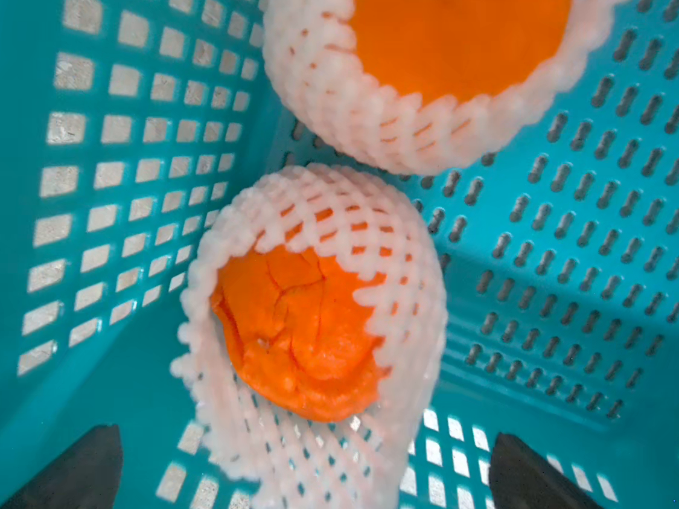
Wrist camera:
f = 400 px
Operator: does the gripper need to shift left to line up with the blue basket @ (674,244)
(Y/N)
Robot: N
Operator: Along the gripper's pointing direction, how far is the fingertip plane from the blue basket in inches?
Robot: about 2.6 inches
